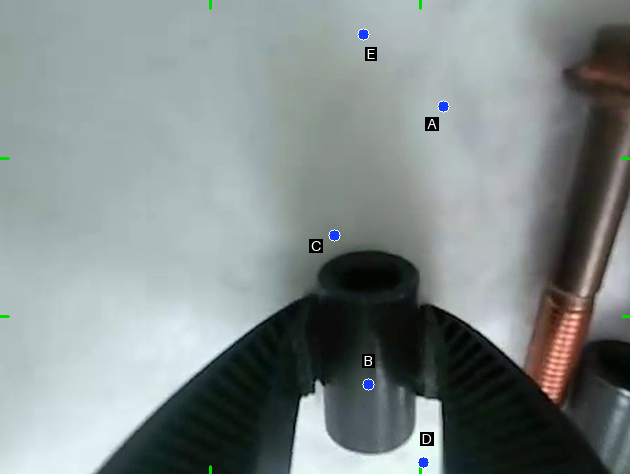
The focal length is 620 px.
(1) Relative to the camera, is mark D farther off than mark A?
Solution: Yes
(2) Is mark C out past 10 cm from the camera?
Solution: Yes
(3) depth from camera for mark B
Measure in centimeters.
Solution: 12.9 cm
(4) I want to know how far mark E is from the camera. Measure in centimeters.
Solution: 12.0 cm
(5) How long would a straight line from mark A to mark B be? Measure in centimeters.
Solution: 6.0 cm
